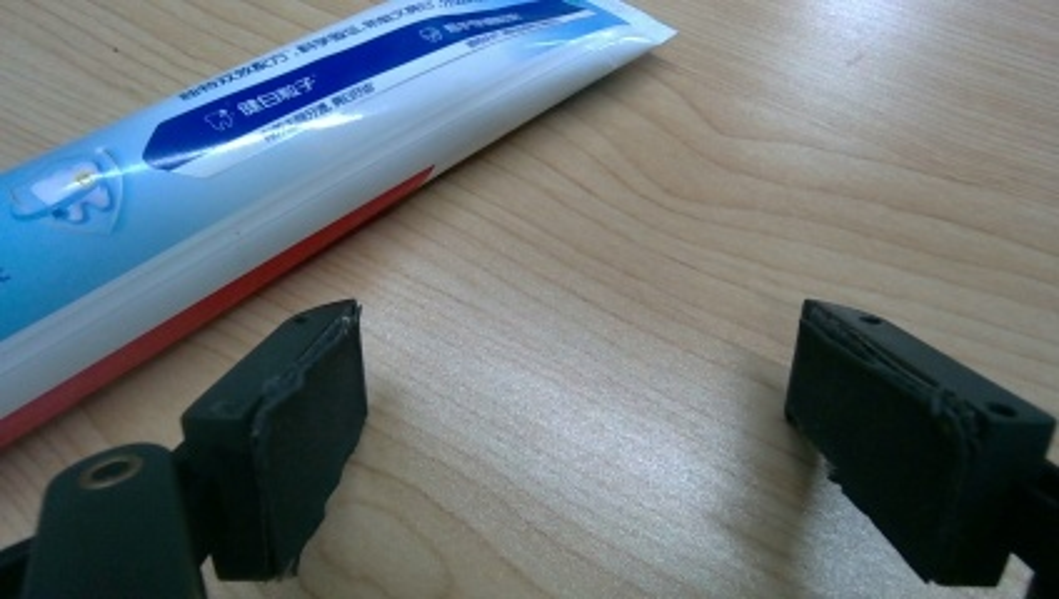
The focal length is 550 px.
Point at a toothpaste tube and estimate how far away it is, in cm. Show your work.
Position in the image: (248, 138)
Edge pixels: (233, 69), (336, 238)
Apparent size = √((336 - 233)² + (238 - 69)²) = 198 px
Physical size ≈ 3.7 cm
Distance = focal length · physical size / apparent size = 550 · 3.7 / 198 = 10.3 cm
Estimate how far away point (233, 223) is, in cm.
9.8
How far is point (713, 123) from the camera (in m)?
0.139
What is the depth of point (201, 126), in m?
0.097
